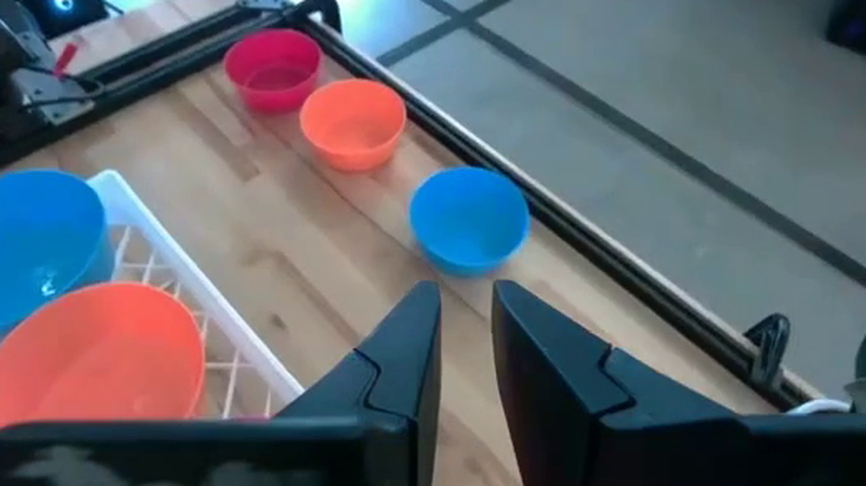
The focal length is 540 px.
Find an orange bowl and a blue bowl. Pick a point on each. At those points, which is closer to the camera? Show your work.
Orange bowl: at (100, 360), depth ≈ 32.7 cm
Blue bowl: at (468, 203), depth ≈ 57.9 cm
Comparison: 32.7 < 57.9
Answer: orange bowl
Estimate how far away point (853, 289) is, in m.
1.517
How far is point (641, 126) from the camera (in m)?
1.881
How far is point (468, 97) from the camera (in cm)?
194.5
